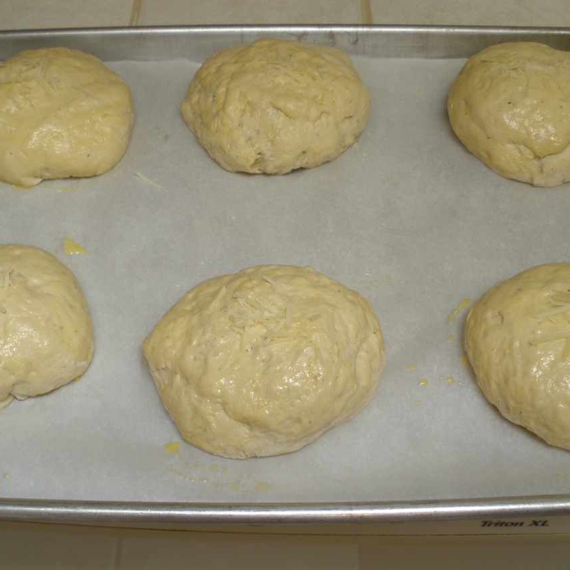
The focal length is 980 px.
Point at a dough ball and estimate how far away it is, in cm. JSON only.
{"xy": [265, 359], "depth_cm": 50.6}
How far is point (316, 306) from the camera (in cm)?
52.0
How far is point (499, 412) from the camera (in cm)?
52.3
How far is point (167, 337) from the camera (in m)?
0.523
